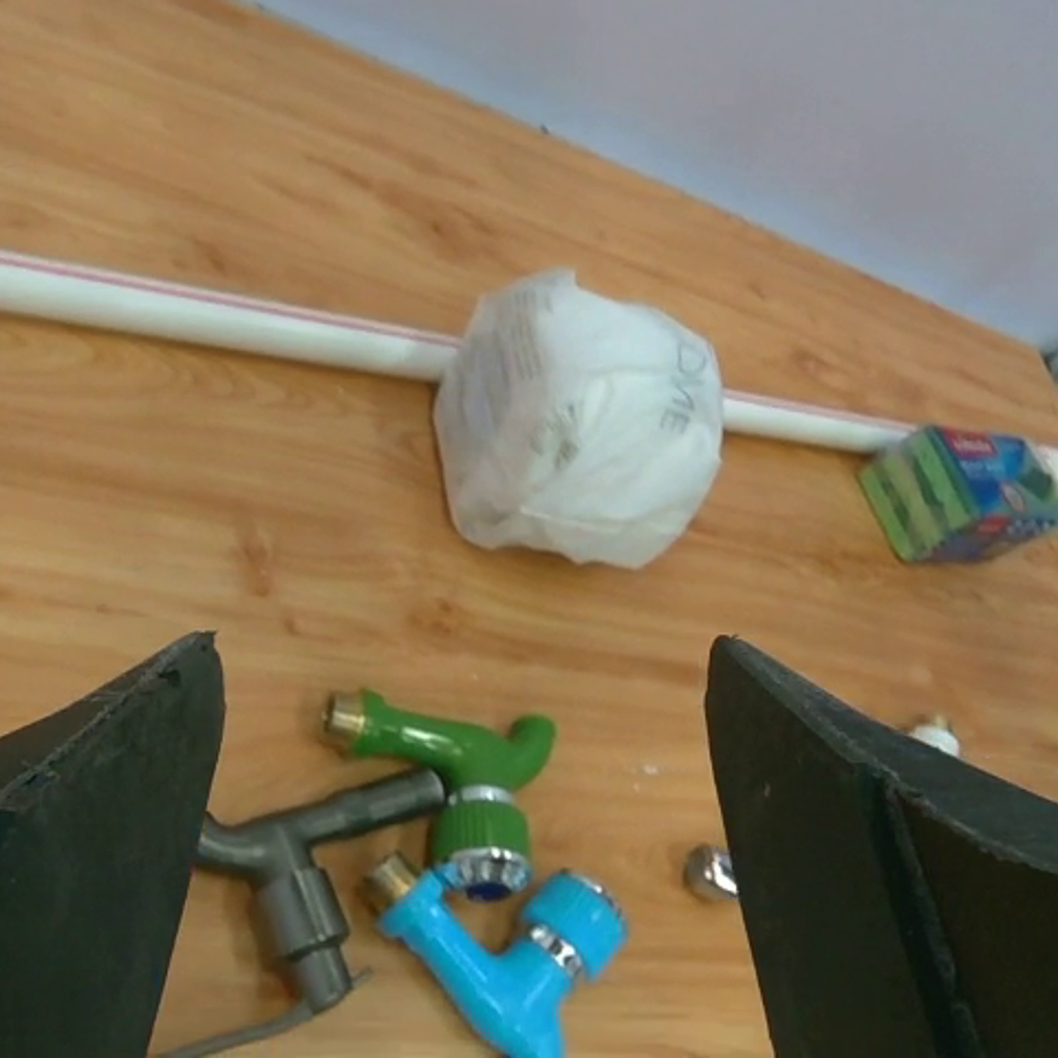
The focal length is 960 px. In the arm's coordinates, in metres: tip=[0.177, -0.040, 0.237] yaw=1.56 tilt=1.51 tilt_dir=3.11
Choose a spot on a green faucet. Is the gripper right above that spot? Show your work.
Green faucet: pixel (490, 761)
Going straight down, the gripper lands at: (157, 944)
Offset right in the picture ≈ 0.115 m
Offset up in the picture ≈ 0.078 m
Picture right, in the arm's axes = (cos(yaw), sin(yaw)) = (cos(1.56), sin(1.56)) = (0.011, 1.000)
Picture up, in the arm's axes = (-sin(yaw), cos(yaw)) = (-1.000, 0.011)
Move = offset right * picture right + offset up * picture up = 0.115 * (0.011, 1.000) + 0.078 * (-1.000, 0.011) = (-0.077, 0.116) m
New position = tip + move = (0.177, -0.040) + (-0.077, 0.116) = (0.100, 0.076) m
Length of the move = sqrt((-0.077)^2 + 0.116^2) = 0.139 m
Lined up (within 0.02 m)? 0.139 >= 0.02, so no
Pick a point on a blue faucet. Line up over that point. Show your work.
Blue faucet: pixel (510, 986)
Going straight down, the gripper lands at: (157, 944)
Offset right in the picture ≈ 0.124 m
Offset up in the picture ≈ -0.006 m
Picture right, in the arm's axes = (cos(yaw), sin(yaw)) = (cos(1.56), sin(1.56)) = (0.011, 1.000)
Picture up, in the arm's axes = (-sin(yaw), cos(yaw)) = (-1.000, 0.011)
Move = offset right * picture right + offset up * picture up = 0.124 * (0.011, 1.000) + (-0.006) * (-1.000, 0.011) = (0.007, 0.124) m
New position = tip + move = (0.177, -0.040) + (0.007, 0.124) = (0.184, 0.084) m
Length of the move = sqrt(0.007^2 + 0.124^2) = 0.124 m
Lined up before moving (within 0.02 m)? 0.124 >= 0.02, so no
